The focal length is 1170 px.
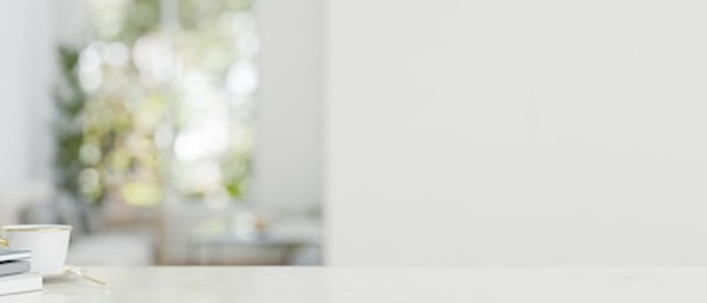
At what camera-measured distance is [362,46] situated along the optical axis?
299cm

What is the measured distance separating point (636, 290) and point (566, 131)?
1310mm

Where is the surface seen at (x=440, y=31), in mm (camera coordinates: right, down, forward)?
(222, -308, 2996)

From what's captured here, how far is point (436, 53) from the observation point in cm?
300

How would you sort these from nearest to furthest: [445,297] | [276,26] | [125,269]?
[445,297], [125,269], [276,26]

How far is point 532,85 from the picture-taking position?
2.99m

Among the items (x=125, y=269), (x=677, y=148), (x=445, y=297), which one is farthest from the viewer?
(x=677, y=148)

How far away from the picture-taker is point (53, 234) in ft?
5.77

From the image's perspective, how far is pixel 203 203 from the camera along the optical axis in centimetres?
839

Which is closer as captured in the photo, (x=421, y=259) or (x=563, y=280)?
(x=563, y=280)

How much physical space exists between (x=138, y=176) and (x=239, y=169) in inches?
28.2

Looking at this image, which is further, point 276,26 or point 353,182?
point 276,26

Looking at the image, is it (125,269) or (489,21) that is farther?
(489,21)

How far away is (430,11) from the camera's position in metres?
2.99

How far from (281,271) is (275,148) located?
636 cm

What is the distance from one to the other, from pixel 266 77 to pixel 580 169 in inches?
214

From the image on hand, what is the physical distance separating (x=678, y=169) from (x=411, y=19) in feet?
2.56

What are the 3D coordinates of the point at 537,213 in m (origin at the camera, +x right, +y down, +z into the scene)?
(0.47, 0.16, 3.01)

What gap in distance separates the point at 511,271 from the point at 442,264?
1.09 metres

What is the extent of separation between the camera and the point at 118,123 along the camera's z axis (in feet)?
27.0

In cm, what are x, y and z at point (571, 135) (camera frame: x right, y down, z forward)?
(55, -4, 299)

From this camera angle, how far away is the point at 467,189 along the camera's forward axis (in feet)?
9.87

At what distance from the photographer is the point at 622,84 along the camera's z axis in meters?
2.98
